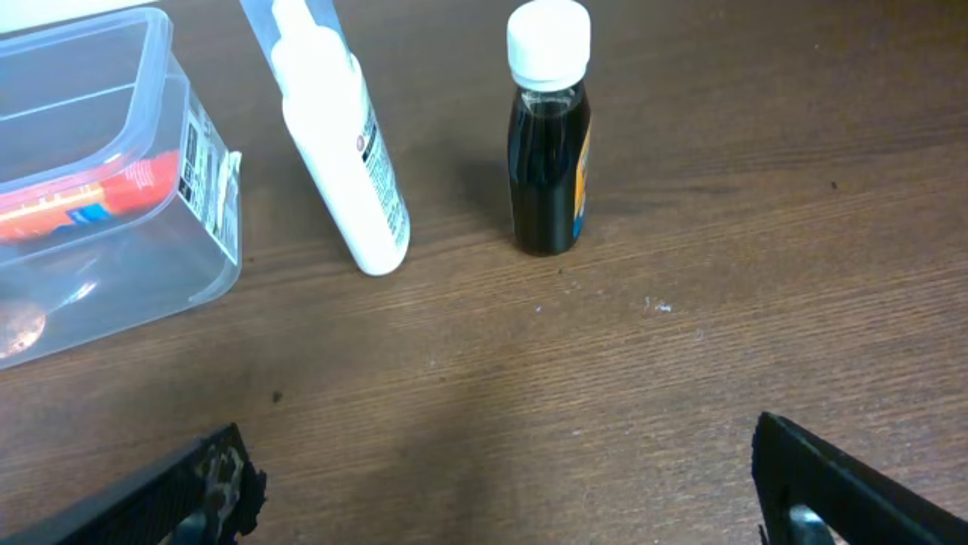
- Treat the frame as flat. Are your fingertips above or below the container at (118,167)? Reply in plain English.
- In the frame, the fingertips are below the container at (118,167).
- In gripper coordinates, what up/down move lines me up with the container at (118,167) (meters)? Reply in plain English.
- The up/down offset of the container at (118,167) from the tool axis, in the end effector's frame, is 0.031m up.
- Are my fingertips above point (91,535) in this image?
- Yes.
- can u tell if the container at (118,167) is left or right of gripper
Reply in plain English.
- Aligning the TCP with the container at (118,167) requires a shift to the left.
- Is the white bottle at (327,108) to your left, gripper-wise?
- Yes
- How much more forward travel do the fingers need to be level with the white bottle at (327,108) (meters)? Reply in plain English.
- To be level with the white bottle at (327,108), the gripper must still advance 0.119m.
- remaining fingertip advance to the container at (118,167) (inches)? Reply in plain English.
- The forward offset of the container at (118,167) from the gripper's fingertips along the gripper's axis is 4.2in.
